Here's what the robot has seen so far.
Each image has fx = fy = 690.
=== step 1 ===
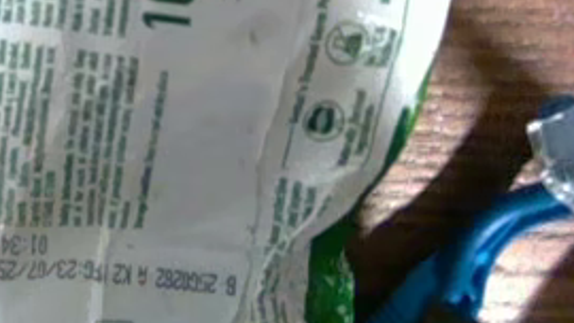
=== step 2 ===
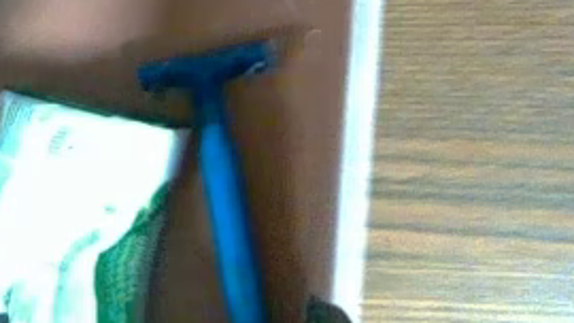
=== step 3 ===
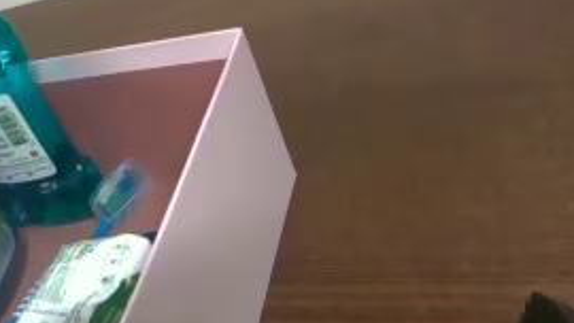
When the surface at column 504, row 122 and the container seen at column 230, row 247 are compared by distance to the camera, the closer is the container seen at column 230, row 247.
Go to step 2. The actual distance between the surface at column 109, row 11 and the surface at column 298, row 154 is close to 8 centimeters.
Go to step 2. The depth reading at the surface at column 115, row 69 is 22 centimeters.
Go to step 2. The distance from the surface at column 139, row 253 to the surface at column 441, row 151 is 9 centimeters.
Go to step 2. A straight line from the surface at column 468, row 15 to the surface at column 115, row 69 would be 11 centimeters long.
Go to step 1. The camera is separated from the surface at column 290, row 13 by 7 centimeters.
